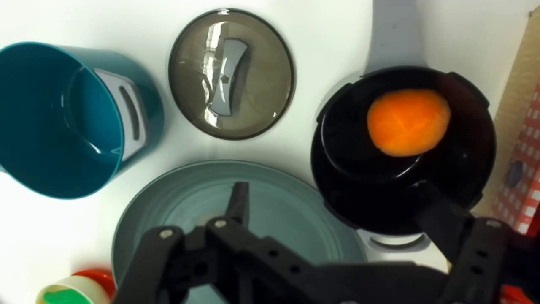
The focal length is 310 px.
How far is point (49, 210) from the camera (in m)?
0.35
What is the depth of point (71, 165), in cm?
28.3
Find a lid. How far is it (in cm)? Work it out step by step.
Position in the image: (231, 75)
Edge pixels: (185, 28), (276, 120)
Size in the image = √((276 - 185)² + (120 - 28)²) = 129 px
Actual size ≈ 11.2 cm
Distance from the camera = focal length · actual size / size in the image = 310 · 11.2 / 129 = 26.9 cm
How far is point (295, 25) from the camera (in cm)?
25.9
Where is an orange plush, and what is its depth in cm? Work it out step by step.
Position in the image: (409, 112)
Edge pixels: (404, 90), (414, 155)
Size in the image = √((414 - 404)² + (155 - 90)²) = 66 px
Actual size ≈ 5.0 cm
Distance from the camera = focal length · actual size / size in the image = 310 · 5.0 / 66 = 23.5 cm
